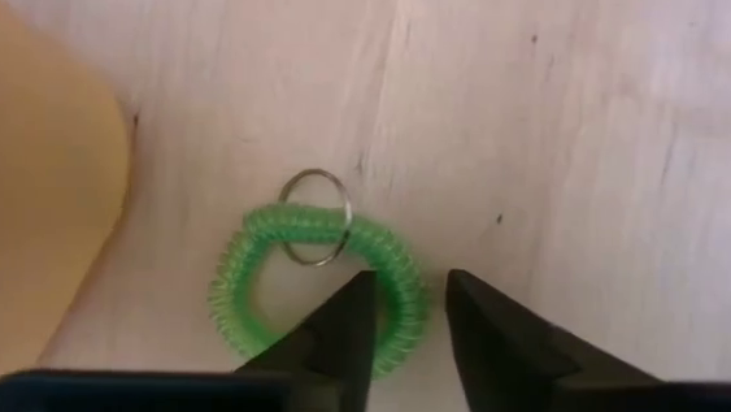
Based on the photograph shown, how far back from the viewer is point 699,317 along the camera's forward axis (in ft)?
0.358

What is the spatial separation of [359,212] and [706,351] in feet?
0.322

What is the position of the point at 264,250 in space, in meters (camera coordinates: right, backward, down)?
(-0.027, -0.111, 0.012)

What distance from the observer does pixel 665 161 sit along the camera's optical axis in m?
0.110

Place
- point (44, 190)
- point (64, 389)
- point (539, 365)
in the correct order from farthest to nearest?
point (44, 190), point (539, 365), point (64, 389)

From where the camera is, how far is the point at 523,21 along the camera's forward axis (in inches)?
4.39

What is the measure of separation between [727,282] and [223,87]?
0.144m

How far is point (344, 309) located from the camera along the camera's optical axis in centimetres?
8.2

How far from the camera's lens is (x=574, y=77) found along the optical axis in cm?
11.1

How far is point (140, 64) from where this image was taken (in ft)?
0.384

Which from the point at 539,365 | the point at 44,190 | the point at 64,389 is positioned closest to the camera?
the point at 64,389

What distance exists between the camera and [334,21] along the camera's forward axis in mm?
115

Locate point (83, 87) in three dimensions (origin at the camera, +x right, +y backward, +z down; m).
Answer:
(-0.072, -0.107, -0.030)

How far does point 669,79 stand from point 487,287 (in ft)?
0.243

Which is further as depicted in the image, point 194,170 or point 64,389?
point 194,170

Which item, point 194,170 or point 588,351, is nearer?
point 588,351

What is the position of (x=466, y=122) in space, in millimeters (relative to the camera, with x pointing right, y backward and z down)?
(27, -113, -22)

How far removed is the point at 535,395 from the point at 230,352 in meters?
0.081

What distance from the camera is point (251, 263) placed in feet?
0.361

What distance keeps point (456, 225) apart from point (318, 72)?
56mm

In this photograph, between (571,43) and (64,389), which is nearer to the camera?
(64,389)

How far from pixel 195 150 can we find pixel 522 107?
8.9cm

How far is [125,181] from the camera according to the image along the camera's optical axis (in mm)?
109
